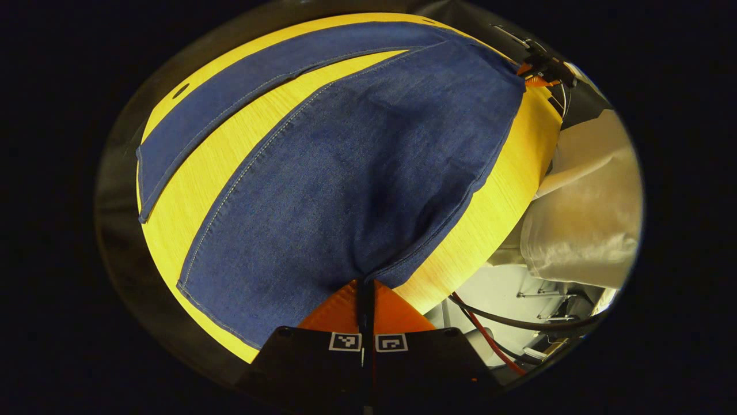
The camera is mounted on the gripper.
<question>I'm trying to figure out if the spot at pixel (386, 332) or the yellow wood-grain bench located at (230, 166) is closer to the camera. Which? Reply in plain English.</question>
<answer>When the spot at pixel (386, 332) and the yellow wood-grain bench located at (230, 166) are compared by distance to the camera, the closer is the spot at pixel (386, 332).</answer>
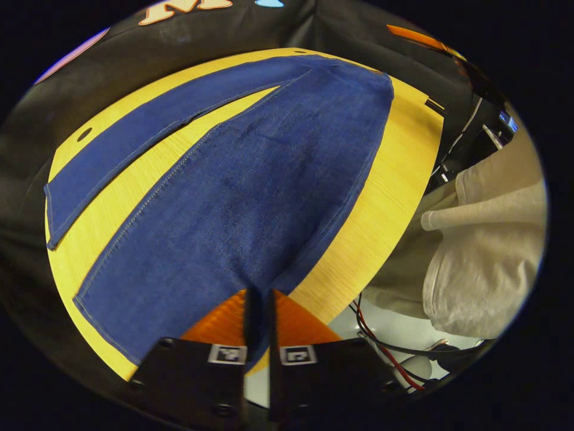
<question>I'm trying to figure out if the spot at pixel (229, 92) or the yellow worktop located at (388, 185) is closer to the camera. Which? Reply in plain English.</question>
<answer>When the spot at pixel (229, 92) and the yellow worktop located at (388, 185) are compared by distance to the camera, the closer is the yellow worktop located at (388, 185).</answer>
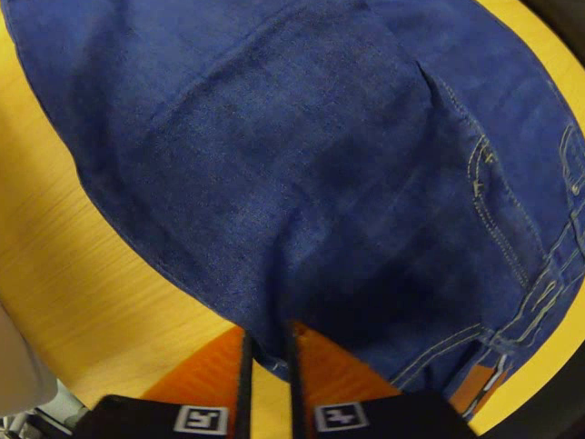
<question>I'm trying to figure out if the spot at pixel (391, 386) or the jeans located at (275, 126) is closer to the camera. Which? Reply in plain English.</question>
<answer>When the spot at pixel (391, 386) and the jeans located at (275, 126) are compared by distance to the camera, the closer is the spot at pixel (391, 386).</answer>
